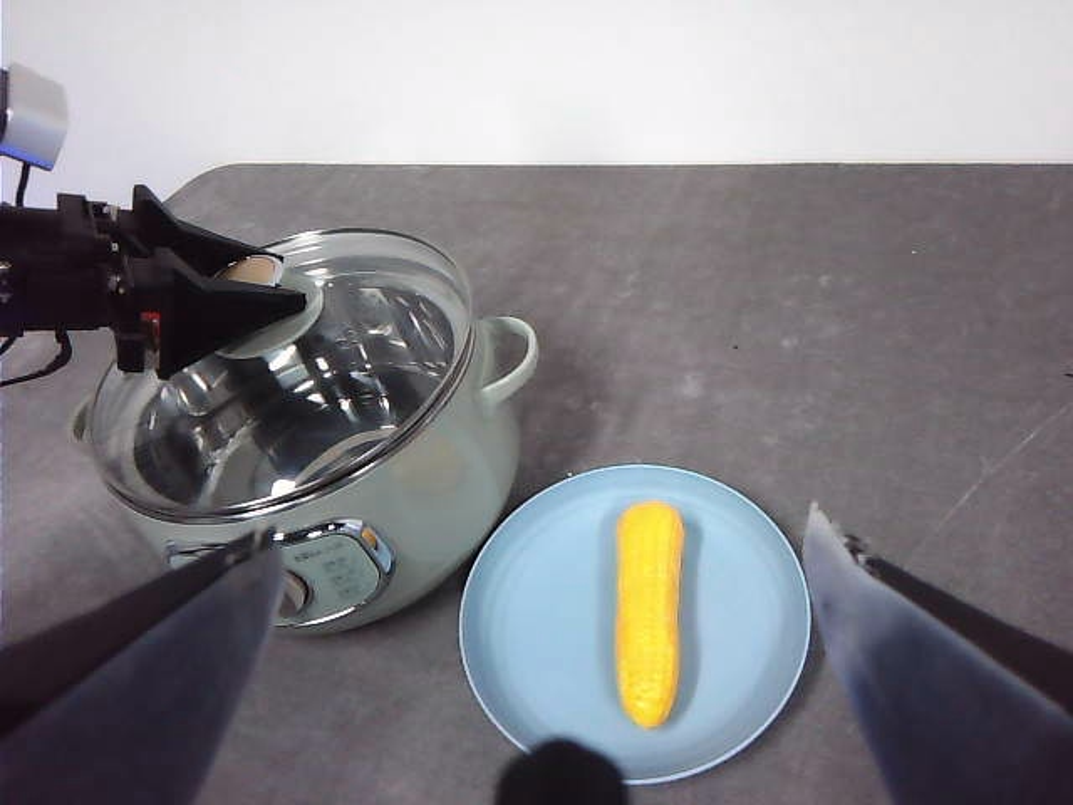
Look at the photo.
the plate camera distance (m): 0.454
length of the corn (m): 0.130
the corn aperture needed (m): 0.035
